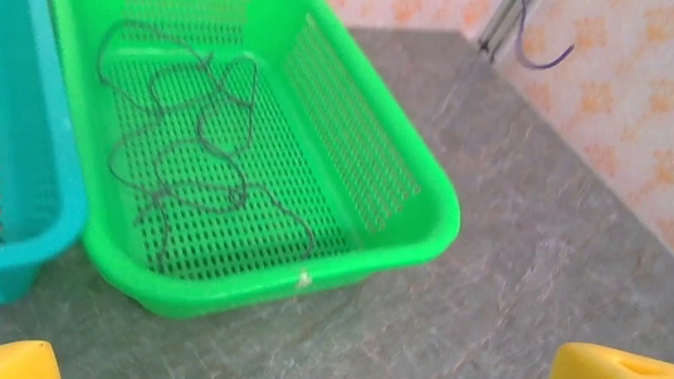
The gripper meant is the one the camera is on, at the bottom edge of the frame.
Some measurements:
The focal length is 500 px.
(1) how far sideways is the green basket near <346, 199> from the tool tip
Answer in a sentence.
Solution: Measured sideways from the fingers, the position of the green basket near <346, 199> is 3.9 centimetres right.
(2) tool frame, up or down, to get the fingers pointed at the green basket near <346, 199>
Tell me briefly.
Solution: You'd move down.
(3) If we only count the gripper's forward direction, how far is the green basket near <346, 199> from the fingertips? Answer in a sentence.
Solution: In the gripper's forward direction, the gap from the tips to the green basket near <346, 199> measures 33.5 centimetres.
